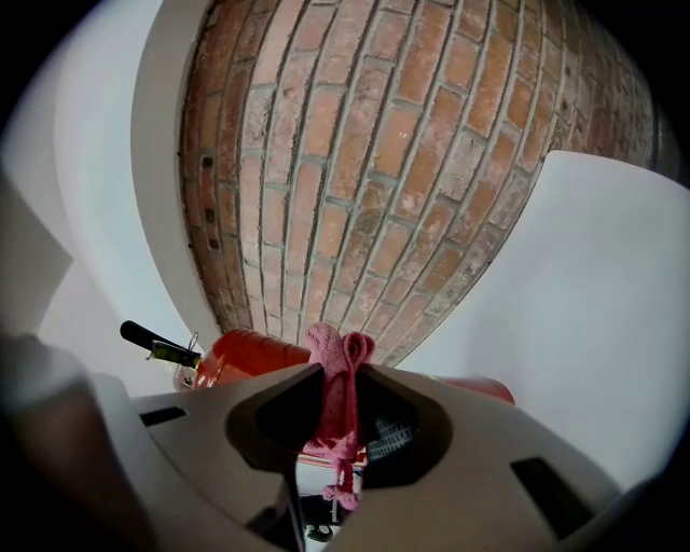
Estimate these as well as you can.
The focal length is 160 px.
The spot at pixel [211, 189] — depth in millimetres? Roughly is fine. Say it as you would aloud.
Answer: two hundred sixty-nine millimetres
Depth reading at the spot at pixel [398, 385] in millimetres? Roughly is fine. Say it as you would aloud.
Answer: sixty-nine millimetres
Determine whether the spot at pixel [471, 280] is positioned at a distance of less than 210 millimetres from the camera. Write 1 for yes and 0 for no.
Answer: 0
